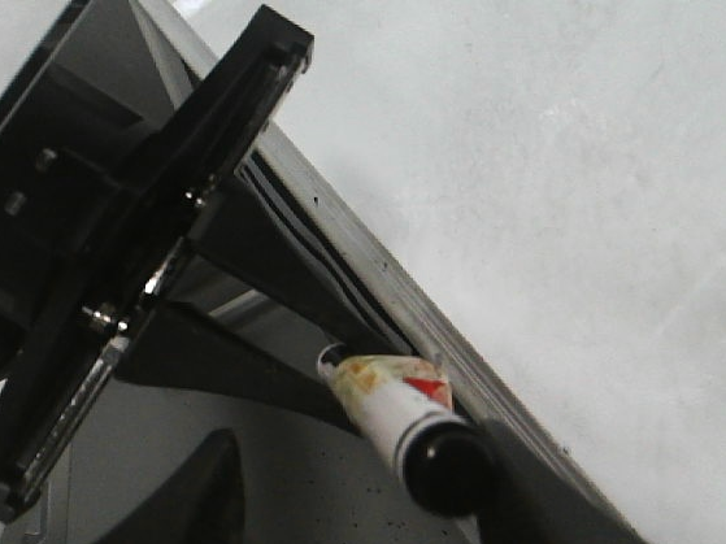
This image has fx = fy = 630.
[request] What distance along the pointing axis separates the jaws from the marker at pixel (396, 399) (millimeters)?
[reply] 13 millimeters.
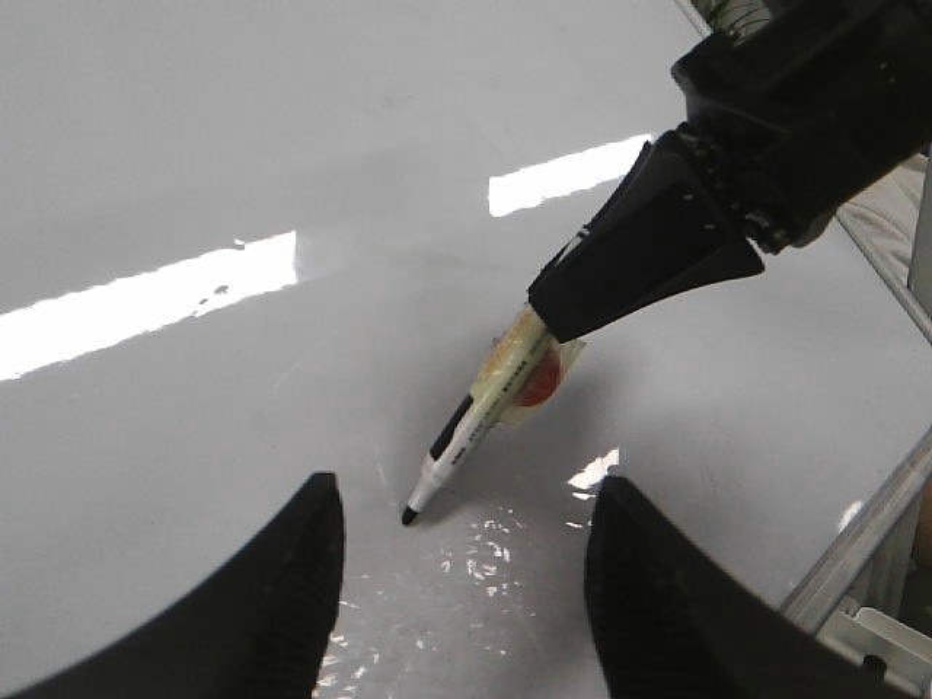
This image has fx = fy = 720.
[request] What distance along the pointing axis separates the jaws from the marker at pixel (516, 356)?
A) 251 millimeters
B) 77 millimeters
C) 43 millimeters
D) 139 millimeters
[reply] D)
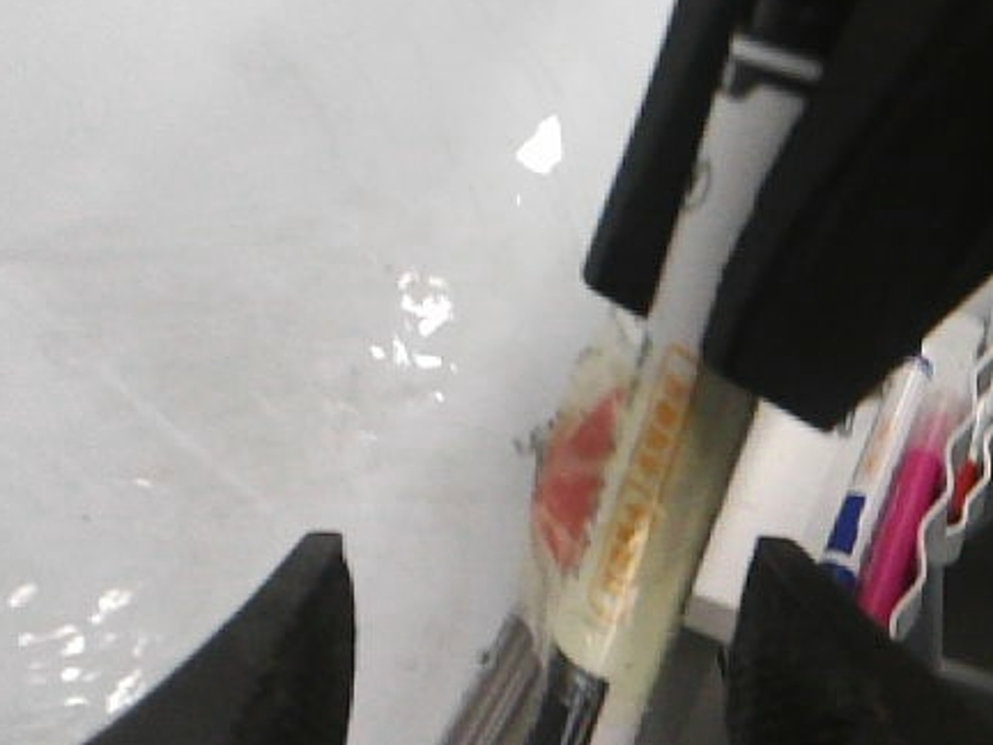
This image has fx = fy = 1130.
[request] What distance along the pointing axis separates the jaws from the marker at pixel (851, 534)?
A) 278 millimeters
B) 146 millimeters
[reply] A)
